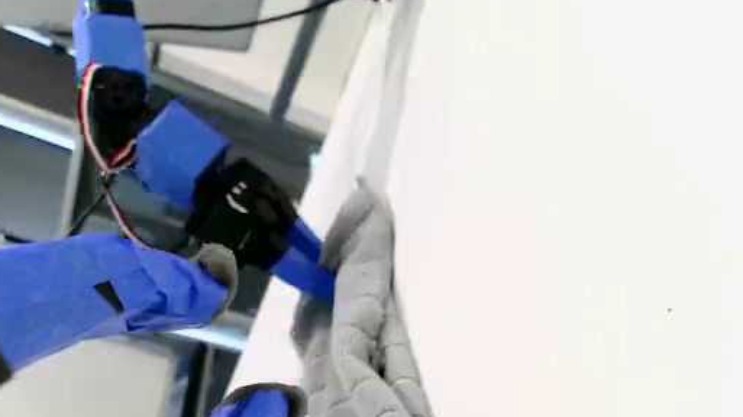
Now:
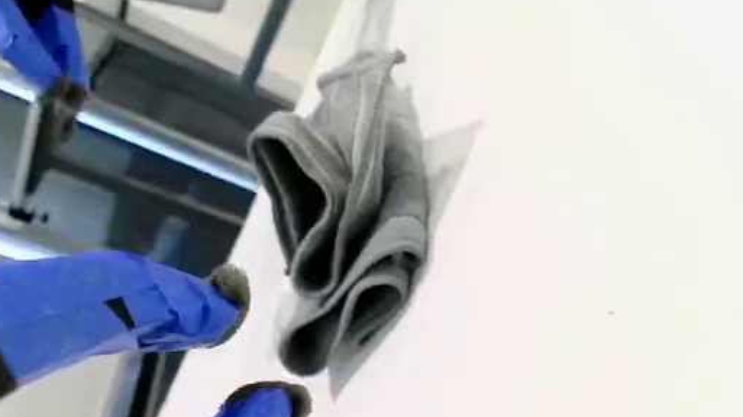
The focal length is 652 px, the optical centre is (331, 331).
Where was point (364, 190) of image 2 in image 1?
moved
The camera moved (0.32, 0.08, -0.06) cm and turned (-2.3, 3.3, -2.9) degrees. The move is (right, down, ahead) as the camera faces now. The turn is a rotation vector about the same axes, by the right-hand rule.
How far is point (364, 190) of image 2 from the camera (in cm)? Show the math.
In image 1: it moved, so can't triangulate
Depth ≈ 26.1 cm
